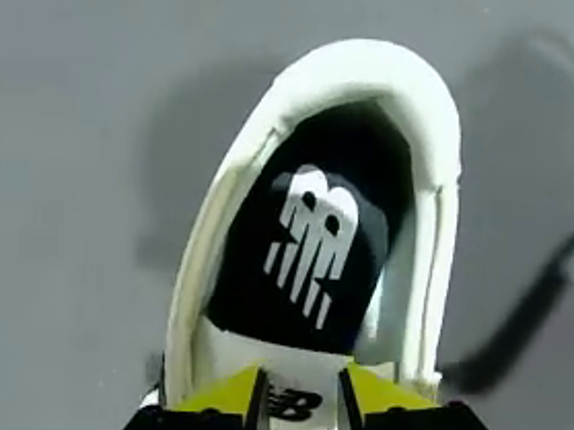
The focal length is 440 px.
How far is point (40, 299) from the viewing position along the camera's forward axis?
206mm

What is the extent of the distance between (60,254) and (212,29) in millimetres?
142

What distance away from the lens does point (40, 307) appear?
0.21m

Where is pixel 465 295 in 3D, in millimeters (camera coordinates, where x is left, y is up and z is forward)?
(-91, -41, 206)

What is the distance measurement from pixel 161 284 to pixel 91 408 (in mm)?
84

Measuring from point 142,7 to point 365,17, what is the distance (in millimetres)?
121

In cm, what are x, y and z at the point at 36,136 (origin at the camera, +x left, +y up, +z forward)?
(13.8, 4.3, 21.0)

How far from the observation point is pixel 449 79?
0.691 feet

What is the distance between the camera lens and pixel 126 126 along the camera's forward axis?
0.688 ft

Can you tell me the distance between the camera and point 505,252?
20.7cm

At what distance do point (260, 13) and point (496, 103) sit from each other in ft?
0.44

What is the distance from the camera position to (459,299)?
0.21 metres

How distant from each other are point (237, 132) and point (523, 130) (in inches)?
6.00

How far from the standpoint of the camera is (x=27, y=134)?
210 millimetres

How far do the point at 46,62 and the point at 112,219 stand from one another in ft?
0.33

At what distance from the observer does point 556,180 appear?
208 millimetres

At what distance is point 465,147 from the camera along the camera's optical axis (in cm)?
20.9

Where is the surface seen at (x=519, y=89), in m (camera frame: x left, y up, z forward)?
(-0.128, 0.070, 0.210)
